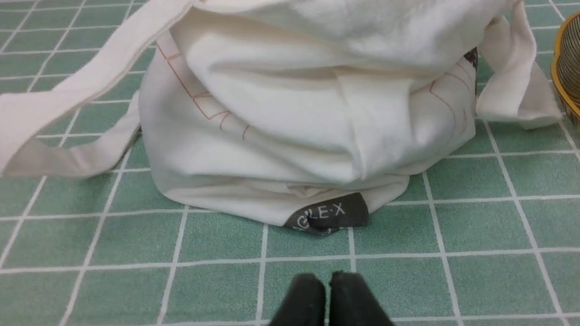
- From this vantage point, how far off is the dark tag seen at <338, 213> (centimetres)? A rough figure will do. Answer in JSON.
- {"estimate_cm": 30}
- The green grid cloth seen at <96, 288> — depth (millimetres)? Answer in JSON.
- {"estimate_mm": 285}
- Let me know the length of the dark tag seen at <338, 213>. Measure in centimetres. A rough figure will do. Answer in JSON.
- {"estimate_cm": 5}
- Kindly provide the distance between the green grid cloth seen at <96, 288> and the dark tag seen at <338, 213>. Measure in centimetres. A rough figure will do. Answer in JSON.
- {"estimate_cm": 13}
